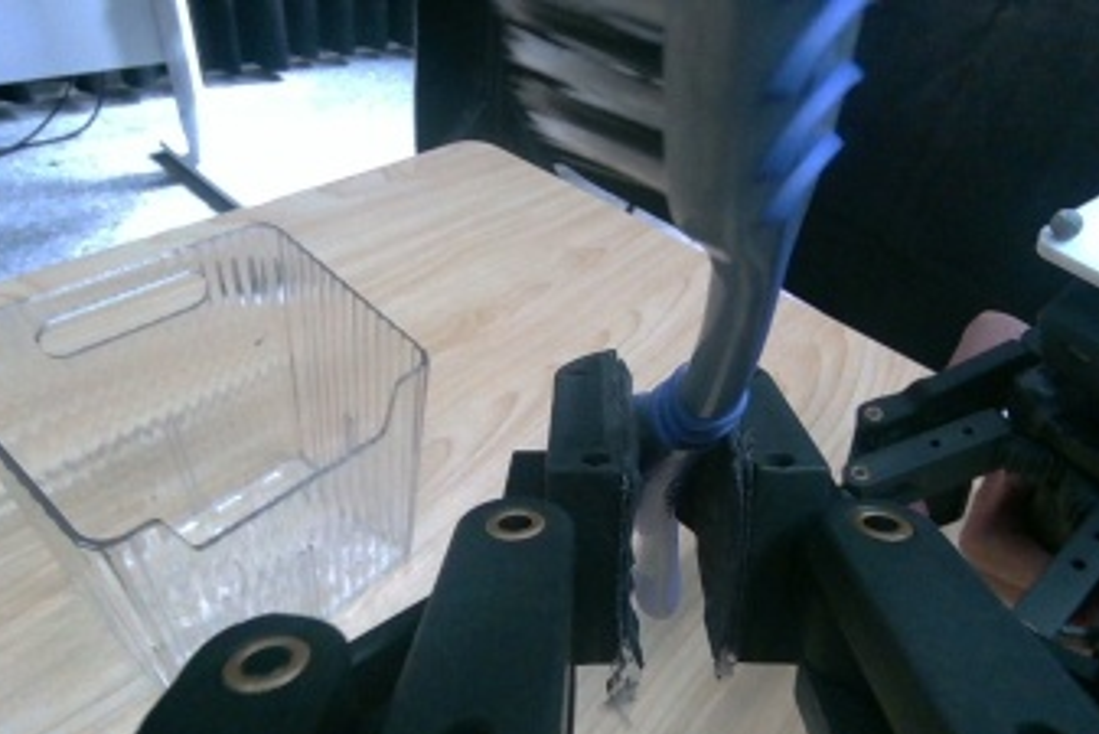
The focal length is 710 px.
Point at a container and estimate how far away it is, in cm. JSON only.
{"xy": [190, 396], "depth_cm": 26.9}
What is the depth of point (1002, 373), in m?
0.213
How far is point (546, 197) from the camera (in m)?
0.560
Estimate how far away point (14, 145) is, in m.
1.583
